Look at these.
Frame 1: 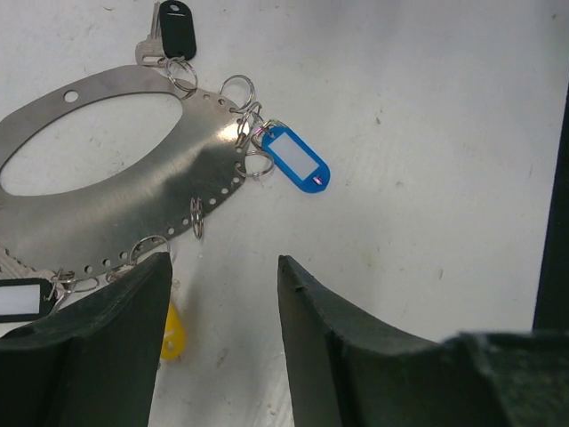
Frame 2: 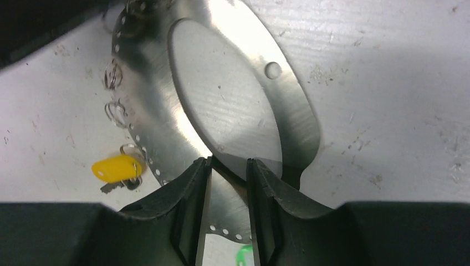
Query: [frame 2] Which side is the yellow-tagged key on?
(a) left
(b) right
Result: (a)
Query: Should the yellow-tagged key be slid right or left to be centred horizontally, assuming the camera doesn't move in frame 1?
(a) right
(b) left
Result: (a)
